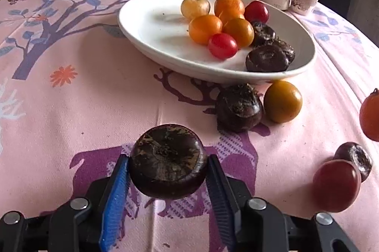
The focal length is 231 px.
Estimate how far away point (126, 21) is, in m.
0.254
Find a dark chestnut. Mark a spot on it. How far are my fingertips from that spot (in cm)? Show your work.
Where the fingertips would meet: at (166, 164), depth ≈ 13.1 cm
Dark chestnut: at (169, 161), depth ≈ 11.1 cm
Forward = object depth - fingertip depth = 11.1 - 13.1 = -2.0 cm
Right of the fingertips ≈ 0.1 cm
Down from the fingertips ≈ -0.7 cm
Total distance = √(forward² + right² + down²) = √((-2.0)² + 0.1² + (-0.7)²) = 2.1 cm
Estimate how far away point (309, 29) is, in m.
0.350
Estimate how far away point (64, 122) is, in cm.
18.5
